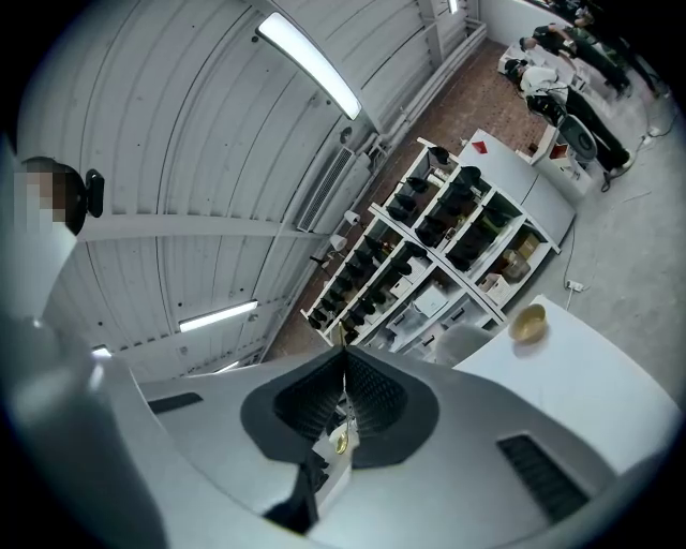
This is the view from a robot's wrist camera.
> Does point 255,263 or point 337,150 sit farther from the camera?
point 255,263
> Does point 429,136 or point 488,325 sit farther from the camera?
point 429,136
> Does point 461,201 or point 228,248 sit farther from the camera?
point 228,248
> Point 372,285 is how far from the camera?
2.26 metres
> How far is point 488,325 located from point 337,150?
3.17 metres
